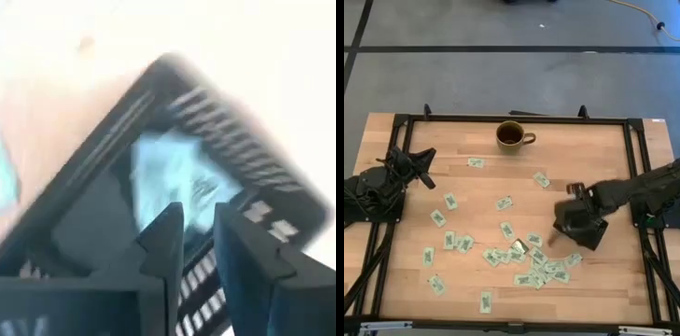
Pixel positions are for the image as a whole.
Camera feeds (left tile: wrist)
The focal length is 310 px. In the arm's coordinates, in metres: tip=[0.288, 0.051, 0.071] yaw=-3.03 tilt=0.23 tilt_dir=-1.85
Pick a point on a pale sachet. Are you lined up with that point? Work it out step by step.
Pale sachet: at (169, 182)
Going straight down, the gripper lands at: (174, 178)
Offset right in the image ≈ -0.003 m
Offset up in the image ≈ -0.003 m
Image right, in the arm's axes = (cos(yaw), sin(yaw)) = (cos(-3.03), sin(-3.03)) = (-0.994, -0.111)
Image up, in the arm's axes = (-sin(yaw), cos(yaw)) = (0.111, -0.994)
Move = offset right × image right + offset up × image up = -0.003 × (-0.994, -0.111) + (-0.003) × (0.111, -0.994) = (0.003, 0.003) m
Goal = tip + move = (0.288, 0.051) + (0.003, 0.003) = (0.291, 0.054) m
Length of the move = √(0.003² + 0.003²) = 0.004 m
Lined up (within 0.02 m)? 0.004 < 0.02, so yes
